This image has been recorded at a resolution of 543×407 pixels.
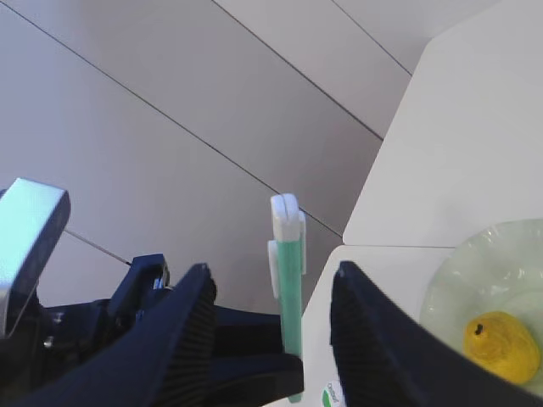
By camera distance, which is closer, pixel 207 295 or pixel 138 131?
pixel 207 295

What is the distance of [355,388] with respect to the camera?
94mm

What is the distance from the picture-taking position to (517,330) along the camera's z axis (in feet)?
1.425

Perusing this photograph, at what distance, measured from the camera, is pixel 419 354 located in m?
0.074

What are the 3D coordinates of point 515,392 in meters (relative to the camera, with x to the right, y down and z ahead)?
(0.036, 0.031, 0.062)

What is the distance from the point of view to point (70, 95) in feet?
3.547

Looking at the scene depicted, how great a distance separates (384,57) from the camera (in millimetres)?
1221

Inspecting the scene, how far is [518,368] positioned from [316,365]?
0.380 m

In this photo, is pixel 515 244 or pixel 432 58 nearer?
pixel 515 244

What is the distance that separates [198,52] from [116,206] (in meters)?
0.497

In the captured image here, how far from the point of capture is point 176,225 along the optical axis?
119.2cm

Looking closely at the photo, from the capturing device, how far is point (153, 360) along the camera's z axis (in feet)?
0.233

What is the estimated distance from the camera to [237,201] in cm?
126.3

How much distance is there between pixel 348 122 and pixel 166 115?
0.614 meters

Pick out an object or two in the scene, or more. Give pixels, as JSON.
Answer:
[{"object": "knife", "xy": [291, 280]}]

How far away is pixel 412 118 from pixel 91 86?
2.671ft

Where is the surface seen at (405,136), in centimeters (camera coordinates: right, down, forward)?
(29.2, -11.2, 92.5)

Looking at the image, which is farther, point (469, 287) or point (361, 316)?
point (469, 287)
